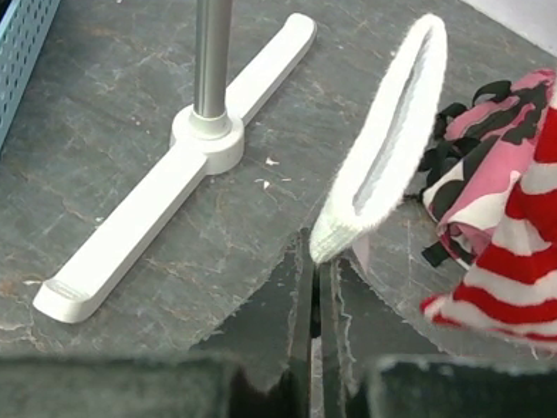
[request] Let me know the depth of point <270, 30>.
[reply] 624 millimetres
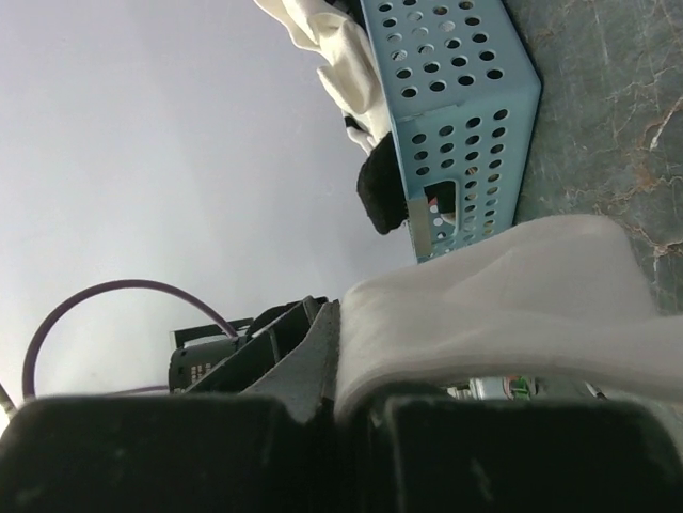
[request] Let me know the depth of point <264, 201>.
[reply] 755 millimetres
